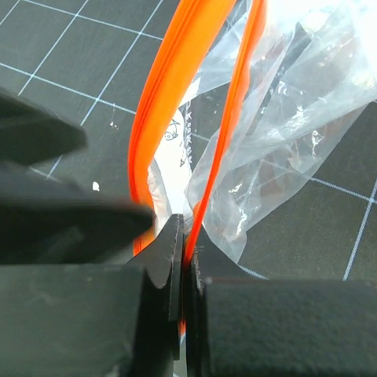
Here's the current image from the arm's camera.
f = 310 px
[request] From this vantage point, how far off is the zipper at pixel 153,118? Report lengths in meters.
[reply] It's roughly 0.098 m from the lens.
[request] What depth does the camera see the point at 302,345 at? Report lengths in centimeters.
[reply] It's about 2.9 cm away.
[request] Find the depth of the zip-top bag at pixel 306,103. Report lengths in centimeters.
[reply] It's roughly 30.3 cm from the lens.
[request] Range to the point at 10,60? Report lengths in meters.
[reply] Approximately 0.411 m.
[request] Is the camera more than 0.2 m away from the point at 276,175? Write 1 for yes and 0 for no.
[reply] 1
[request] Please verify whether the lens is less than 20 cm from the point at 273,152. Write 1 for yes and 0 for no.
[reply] 0
